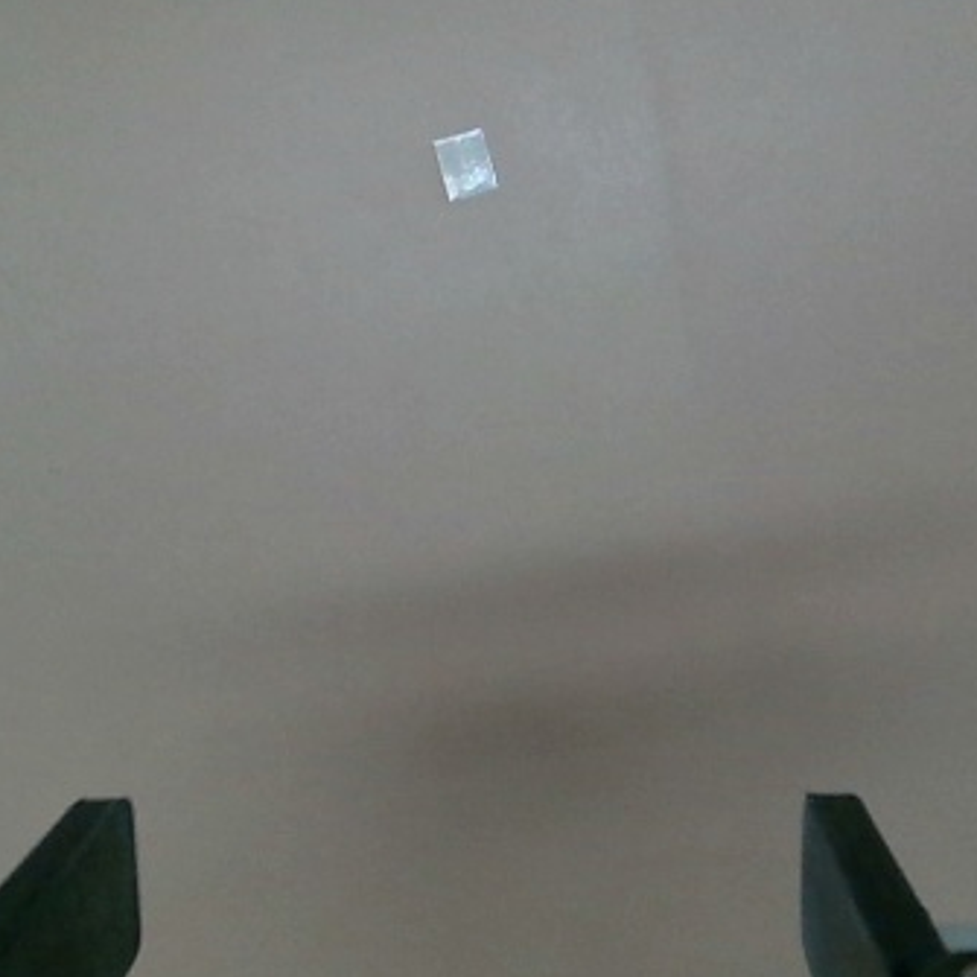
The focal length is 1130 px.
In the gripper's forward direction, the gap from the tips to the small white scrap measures 0.386 m.
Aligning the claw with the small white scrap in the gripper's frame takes 0.024 m left and 0.132 m up.
